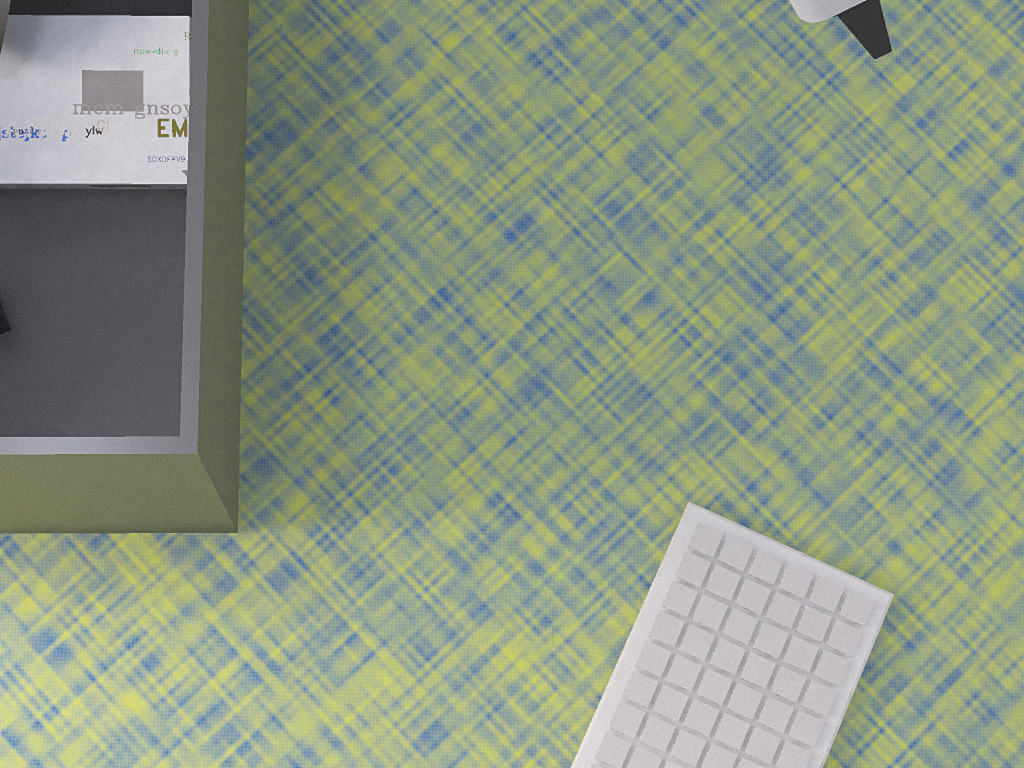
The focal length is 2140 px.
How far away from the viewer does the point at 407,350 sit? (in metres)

1.28

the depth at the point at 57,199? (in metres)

1.29

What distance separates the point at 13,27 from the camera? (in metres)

1.22

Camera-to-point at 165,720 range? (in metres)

1.22

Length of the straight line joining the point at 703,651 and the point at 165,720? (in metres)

0.31

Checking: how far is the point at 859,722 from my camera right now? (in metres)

1.23

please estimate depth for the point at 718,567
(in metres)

1.23

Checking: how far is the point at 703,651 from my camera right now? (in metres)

1.22

